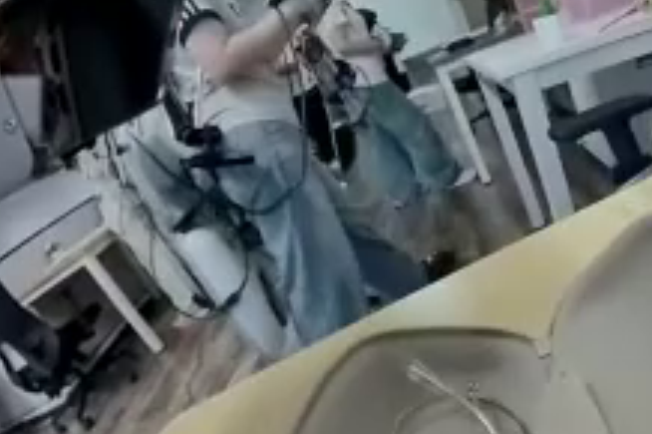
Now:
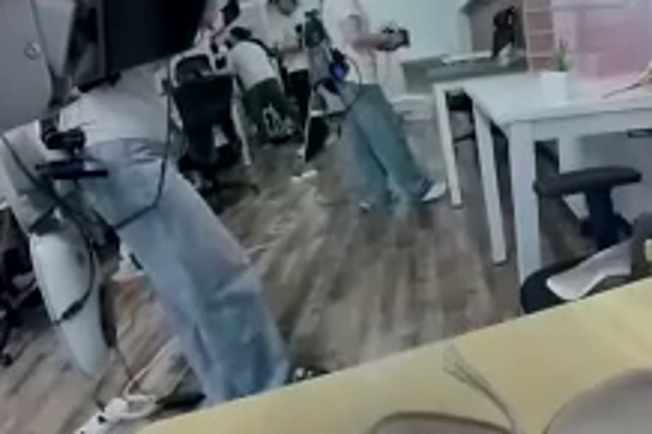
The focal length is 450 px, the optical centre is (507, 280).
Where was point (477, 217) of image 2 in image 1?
[508, 189]
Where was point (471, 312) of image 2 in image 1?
hidden
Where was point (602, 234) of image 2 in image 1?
[631, 172]
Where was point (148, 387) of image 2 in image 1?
hidden
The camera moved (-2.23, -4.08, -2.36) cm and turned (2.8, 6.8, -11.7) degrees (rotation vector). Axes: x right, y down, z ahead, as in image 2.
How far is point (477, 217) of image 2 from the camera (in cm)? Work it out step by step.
Same point in image 1: (508, 189)
Lens distortion: small
Without the rotation = (508, 189) rotated by (-2.8, -6.8, 11.7) degrees = (471, 208)
Parallax in y = 208 − 217 = -9 px, too small to triangulate
Depth ≈ 249.0 cm
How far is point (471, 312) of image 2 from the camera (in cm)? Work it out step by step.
Same point in image 1: hidden, so can't triangulate
Depth ≈ 170.5 cm
